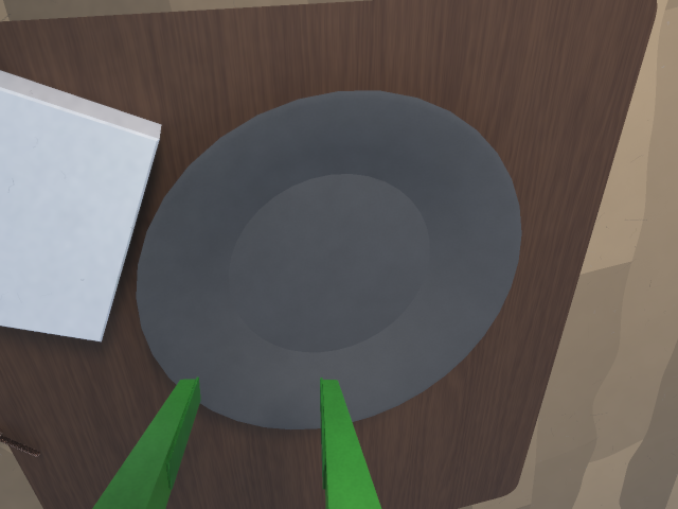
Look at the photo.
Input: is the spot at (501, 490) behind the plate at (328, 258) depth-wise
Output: Yes
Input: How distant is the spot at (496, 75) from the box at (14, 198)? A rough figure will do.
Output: 19 cm
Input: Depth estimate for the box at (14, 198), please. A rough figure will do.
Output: 16 cm
